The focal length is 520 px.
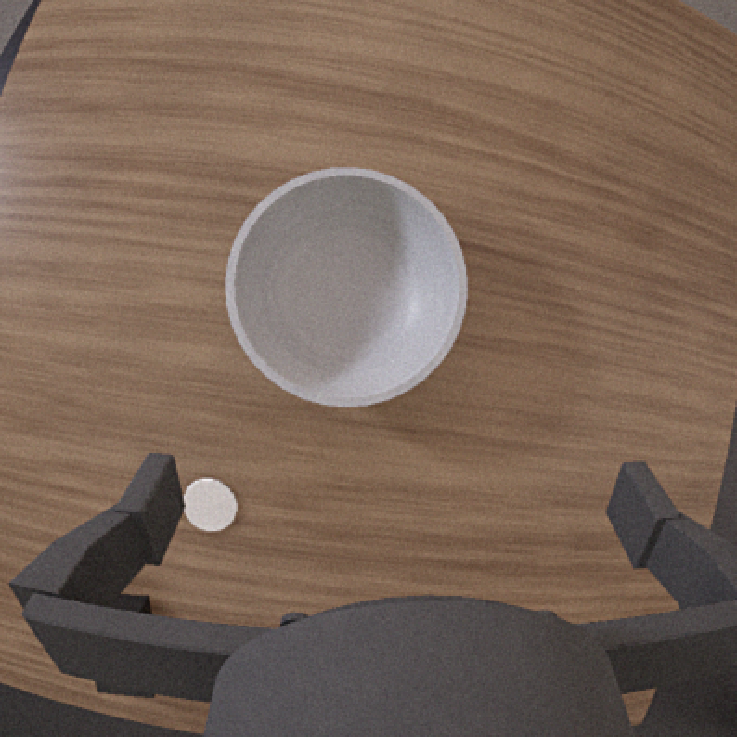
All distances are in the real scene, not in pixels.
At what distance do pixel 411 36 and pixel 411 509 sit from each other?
0.691 ft

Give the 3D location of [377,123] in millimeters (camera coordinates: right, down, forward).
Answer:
(3, -103, 201)

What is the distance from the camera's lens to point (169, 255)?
193 mm

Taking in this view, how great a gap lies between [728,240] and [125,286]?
0.296m

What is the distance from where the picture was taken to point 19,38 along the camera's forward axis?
0.179 metres

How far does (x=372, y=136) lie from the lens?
0.201 meters

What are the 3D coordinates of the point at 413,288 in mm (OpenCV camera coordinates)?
(17, -31, 198)

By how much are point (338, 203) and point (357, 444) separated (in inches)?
3.72

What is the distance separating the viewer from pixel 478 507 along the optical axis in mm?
212

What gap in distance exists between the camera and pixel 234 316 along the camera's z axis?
0.553 feet

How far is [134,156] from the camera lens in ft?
0.621

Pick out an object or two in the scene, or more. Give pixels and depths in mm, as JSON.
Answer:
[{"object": "coin", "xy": [210, 504], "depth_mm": 196}, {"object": "bowl", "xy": [346, 286], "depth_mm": 198}]

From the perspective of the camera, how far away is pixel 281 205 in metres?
0.175

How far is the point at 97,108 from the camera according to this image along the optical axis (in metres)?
0.186
